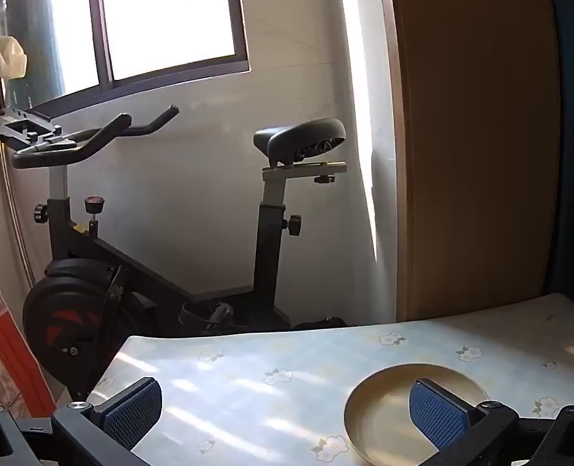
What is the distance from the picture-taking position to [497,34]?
1.726ft

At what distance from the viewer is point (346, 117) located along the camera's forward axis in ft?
3.71

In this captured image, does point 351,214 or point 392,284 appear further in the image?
point 351,214

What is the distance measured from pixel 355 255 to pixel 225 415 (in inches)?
33.93

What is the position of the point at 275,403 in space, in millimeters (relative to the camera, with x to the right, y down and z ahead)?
(-16, 243, 525)

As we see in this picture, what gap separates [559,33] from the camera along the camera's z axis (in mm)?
523

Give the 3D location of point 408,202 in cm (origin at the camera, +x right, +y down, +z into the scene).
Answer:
(20.2, -5.5, 63.4)

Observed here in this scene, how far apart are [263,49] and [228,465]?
1088 mm

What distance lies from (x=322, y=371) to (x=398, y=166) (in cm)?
36.8

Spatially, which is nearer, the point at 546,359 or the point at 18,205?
the point at 546,359

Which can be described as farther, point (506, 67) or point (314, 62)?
point (314, 62)

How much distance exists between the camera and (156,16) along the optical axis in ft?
3.84

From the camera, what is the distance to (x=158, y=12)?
1165 millimetres

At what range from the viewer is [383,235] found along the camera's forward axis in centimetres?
87.3

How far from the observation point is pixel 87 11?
3.666 ft

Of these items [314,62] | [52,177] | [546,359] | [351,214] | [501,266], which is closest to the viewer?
[546,359]

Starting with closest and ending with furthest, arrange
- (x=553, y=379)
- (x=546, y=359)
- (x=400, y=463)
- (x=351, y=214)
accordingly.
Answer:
(x=400, y=463) < (x=553, y=379) < (x=546, y=359) < (x=351, y=214)

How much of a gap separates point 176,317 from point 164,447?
0.63 meters

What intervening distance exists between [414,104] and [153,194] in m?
0.92

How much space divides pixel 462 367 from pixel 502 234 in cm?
27.1

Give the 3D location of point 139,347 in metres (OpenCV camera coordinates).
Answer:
(-0.286, 0.214, 0.695)

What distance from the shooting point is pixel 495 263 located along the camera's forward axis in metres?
0.68

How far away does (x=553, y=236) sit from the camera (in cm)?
67.1
